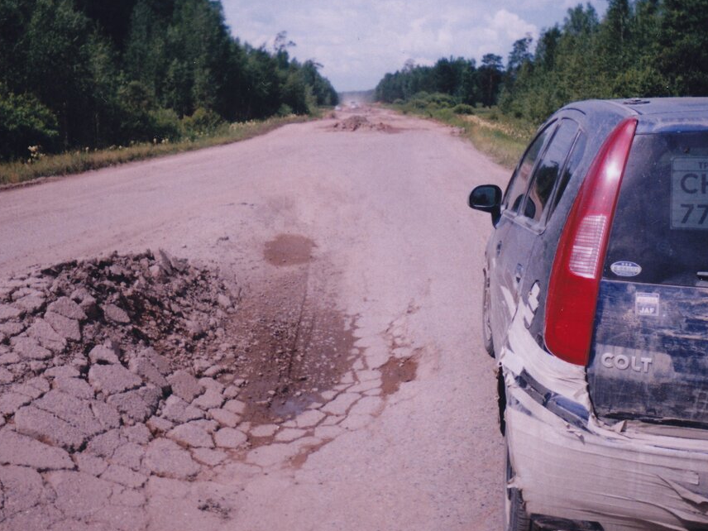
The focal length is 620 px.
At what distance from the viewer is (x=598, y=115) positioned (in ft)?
8.75

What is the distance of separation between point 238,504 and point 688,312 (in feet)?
7.68

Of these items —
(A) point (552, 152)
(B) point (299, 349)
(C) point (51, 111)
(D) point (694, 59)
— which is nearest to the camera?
(A) point (552, 152)

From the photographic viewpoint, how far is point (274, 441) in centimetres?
396

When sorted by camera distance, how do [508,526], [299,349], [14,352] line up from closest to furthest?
1. [508,526]
2. [14,352]
3. [299,349]

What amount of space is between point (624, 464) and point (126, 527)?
2231mm

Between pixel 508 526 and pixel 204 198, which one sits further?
pixel 204 198

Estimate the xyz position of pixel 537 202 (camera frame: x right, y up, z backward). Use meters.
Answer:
(0.93, 0.32, -3.10)

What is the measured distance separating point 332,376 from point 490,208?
5.81ft

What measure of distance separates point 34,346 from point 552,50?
54.6m

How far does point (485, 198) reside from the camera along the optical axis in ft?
14.5

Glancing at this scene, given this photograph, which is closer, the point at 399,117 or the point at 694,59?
the point at 694,59

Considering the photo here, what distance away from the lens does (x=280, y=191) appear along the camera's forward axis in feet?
36.0

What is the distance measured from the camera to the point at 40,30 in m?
22.3

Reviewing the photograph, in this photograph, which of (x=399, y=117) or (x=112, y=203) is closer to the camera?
(x=112, y=203)

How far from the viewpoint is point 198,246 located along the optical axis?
7.47 metres

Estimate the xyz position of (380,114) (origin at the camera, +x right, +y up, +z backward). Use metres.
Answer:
(2.49, 14.29, -58.24)

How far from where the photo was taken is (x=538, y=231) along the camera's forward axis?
276 centimetres

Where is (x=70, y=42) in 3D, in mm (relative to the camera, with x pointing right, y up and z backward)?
(-10391, 8203, -23015)

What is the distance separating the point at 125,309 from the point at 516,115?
51389 millimetres

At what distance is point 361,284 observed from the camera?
22.1 ft

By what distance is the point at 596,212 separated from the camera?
2.21 metres

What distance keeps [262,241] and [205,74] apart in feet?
126
